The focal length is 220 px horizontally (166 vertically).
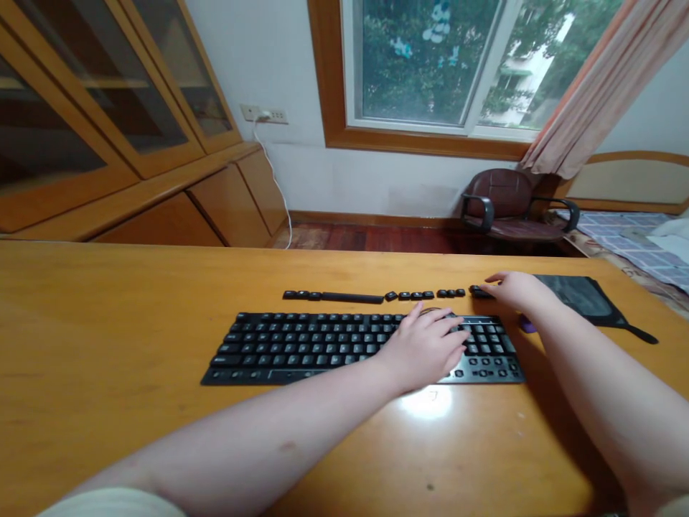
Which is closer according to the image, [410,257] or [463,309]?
[463,309]

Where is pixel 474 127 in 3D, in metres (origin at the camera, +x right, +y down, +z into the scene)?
(0.781, -1.057, 1.224)

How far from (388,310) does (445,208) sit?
165.1 cm

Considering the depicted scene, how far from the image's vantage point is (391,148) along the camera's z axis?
1413 millimetres

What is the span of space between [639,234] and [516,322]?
1.64 meters

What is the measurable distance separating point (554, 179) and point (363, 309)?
1.79 metres

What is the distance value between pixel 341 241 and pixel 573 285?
1.51 m

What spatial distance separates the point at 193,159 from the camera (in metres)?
1.12

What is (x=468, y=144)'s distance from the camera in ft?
4.22

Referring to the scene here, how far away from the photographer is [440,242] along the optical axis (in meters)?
1.71

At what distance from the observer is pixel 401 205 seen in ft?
5.93

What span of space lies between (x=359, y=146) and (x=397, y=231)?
834 millimetres

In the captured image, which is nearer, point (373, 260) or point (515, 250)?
point (373, 260)

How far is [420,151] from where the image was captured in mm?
1390

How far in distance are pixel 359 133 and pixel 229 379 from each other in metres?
1.58

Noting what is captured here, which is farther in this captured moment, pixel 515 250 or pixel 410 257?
pixel 515 250

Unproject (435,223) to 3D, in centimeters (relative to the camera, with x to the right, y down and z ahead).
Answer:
(78.3, -40.7, 182.9)

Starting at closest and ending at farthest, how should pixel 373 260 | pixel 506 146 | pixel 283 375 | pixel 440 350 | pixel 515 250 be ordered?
pixel 440 350, pixel 283 375, pixel 373 260, pixel 506 146, pixel 515 250

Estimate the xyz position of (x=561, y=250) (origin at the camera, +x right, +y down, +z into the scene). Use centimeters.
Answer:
(145.1, -6.8, 124.8)

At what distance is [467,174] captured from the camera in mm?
1475

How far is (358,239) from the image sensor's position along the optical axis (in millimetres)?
1789

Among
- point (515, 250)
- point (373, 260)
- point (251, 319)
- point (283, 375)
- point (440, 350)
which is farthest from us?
point (515, 250)

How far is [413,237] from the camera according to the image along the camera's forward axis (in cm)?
176.5
